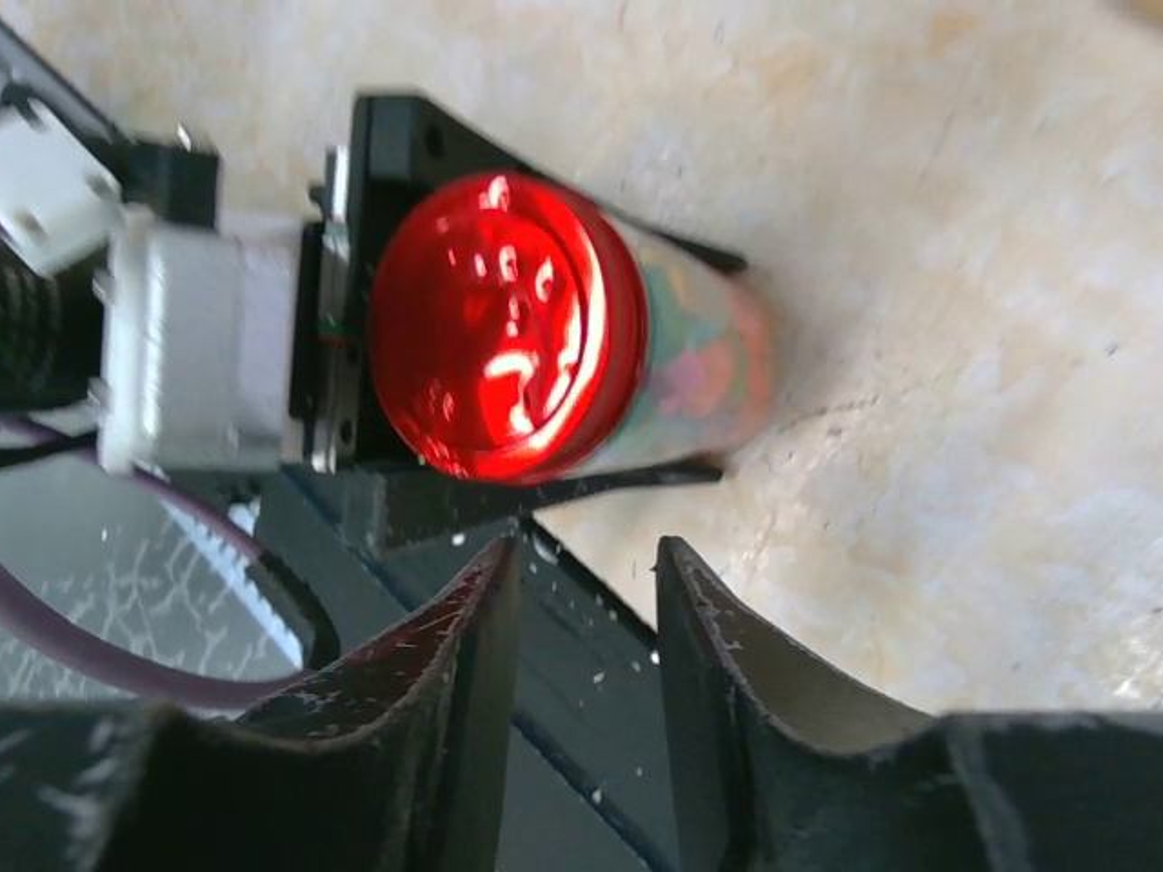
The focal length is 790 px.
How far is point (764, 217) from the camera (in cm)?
25.7
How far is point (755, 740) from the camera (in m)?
0.06
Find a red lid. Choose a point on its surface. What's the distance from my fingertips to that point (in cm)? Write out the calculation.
Where the fingertips would meet: at (588, 550), depth ~ 14.9 cm
Red lid: at (509, 298), depth ~ 15.7 cm
Ahead = object depth - fingertip depth = 15.7 - 14.9 = 0.8 cm
Right of the fingertips ~ -1.6 cm
Down from the fingertips ~ -4.9 cm
Total distance = sqrt(ahead**2 + right**2 + down**2) = sqrt(0.8**2 + (-1.6)**2 + (-4.9)**2) = 5.2 cm
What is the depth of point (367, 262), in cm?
19.0
